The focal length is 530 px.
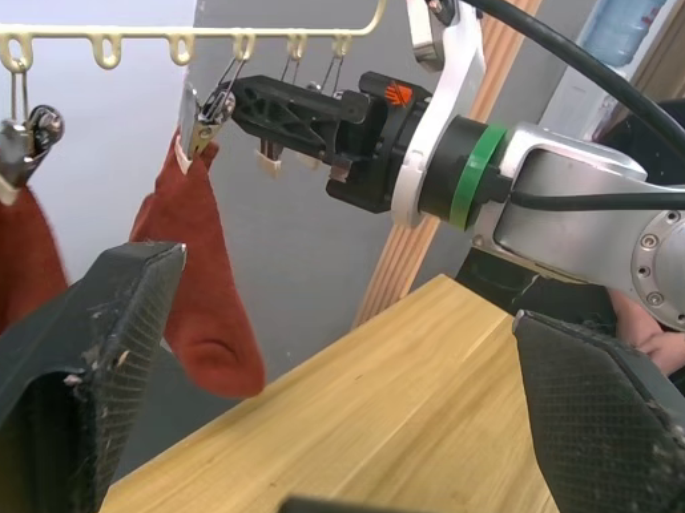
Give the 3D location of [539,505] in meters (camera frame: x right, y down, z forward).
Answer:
(0.134, 0.170, 0.359)

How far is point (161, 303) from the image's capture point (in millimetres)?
83

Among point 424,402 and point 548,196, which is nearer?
point 548,196

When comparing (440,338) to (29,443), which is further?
(440,338)

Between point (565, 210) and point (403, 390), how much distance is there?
28.6cm

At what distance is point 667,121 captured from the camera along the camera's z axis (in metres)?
0.171

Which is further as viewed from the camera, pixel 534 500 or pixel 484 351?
pixel 484 351

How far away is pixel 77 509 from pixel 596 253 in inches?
7.83

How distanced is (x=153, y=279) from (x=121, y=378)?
0.016 meters

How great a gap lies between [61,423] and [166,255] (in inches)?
1.29

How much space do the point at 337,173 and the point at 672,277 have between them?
5.28 inches

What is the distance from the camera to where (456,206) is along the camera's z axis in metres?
0.211

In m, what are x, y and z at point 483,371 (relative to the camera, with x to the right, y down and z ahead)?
(0.127, 0.104, 0.478)

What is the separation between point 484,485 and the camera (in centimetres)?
36.9

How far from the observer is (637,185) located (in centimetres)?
19.0

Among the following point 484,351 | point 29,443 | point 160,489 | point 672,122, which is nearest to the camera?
point 29,443

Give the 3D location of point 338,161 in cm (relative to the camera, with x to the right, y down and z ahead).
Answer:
(-0.2, -3.8, 21.3)

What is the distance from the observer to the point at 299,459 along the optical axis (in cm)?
37.4

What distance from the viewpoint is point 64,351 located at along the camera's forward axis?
2.38 inches

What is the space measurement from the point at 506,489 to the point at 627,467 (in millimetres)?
335

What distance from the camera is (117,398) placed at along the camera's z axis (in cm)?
6.6

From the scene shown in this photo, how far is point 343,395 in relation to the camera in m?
0.436

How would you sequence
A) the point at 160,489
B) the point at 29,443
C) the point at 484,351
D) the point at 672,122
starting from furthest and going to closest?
the point at 484,351
the point at 160,489
the point at 672,122
the point at 29,443
